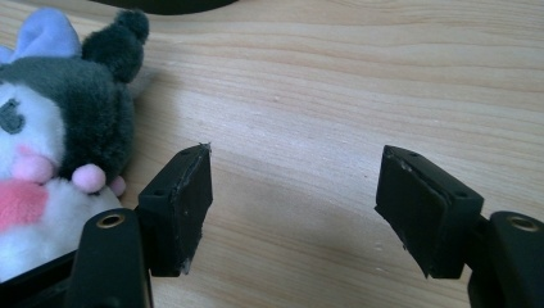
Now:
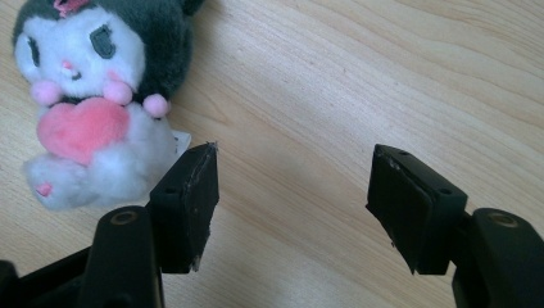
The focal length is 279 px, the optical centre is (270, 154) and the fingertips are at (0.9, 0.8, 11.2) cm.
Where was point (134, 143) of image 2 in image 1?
[52, 224]
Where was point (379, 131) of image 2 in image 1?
[376, 149]
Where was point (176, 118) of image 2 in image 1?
[131, 197]
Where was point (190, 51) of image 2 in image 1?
[126, 113]
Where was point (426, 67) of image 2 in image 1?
[400, 71]
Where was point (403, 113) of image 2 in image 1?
[397, 122]
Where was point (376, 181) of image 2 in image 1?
[385, 183]
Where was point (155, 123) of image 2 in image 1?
[90, 199]
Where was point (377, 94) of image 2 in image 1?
[359, 111]
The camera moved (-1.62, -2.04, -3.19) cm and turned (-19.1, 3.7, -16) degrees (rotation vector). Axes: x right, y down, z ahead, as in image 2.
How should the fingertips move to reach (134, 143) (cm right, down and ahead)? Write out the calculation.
In image 1: (52, 224)
Lens distortion: small
With the camera's turn undone = (52, 224) rotated by (19.1, -3.7, 16) degrees = (21, 63)
Shift in x = 21 - 134 = -113 px
Pixels from centre = 21 - 270 = -249 px
Depth = (focal length × move right - pixels from centre × move ahead) / shift = (279 × (-1.62) - (-249) × (-3.19)) / (-113) = (-451.98 - 794.31) / (-113) = -1246.29 / (-113) = 11.0 cm
Right of the camera = (x - centre x) × depth / focal length = (134 - 270) × 11.0 / 279 = -5.4 cm
Down from the camera = (y - centre y) × depth / focal length = (143 - 154) × 11.0 / 279 = -0.4 cm
From the fingertips = (right, down, depth) - fingertips = (-5.4, -0.4, 11.0) - (0.9, 0.8, 11.2) = (-6.3, -1.2, -0.2) cm
Between the fingers? no
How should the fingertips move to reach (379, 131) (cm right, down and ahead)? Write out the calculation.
In image 1: (376, 149)
Lens distortion: small
With the camera's turn undone = (376, 149) rotated by (19.1, -3.7, 16) degrees = (371, 83)
Shift in y = 83 - 131 = -48 px
Pixels from centre = 83 - 154 = -71 px
Depth = (focal length × move down - pixels from centre × move ahead) / shift = (279 × (-2.04) - (-71) × (-3.19)) / (-48) = (-569.16 - 226.49) / (-48) = -795.65 / (-48) = 16.6 cm
Right of the camera = (x - centre x) × depth / focal length = (379 - 270) × 16.6 / 279 = 6.5 cm
Down from the camera = (y - centre y) × depth / focal length = (131 - 154) × 16.6 / 279 = -1.4 cm
From the fingertips = (right, down, depth) - fingertips = (6.5, -1.4, 16.6) - (0.9, 0.8, 11.2) = (5.6, -2.2, 5.4) cm
Between the fingers? no
